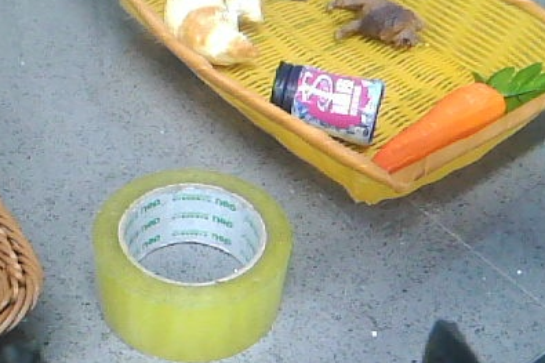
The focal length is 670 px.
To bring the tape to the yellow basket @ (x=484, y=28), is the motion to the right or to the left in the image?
Right.
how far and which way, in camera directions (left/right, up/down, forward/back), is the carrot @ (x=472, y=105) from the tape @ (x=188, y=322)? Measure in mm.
194 millimeters to the right, 142 millimeters up and 152 millimeters forward.
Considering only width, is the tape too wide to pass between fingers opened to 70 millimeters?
Yes.
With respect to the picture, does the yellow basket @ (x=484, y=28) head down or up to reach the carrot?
Down.
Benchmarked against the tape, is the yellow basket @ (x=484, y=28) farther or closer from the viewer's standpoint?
Farther.
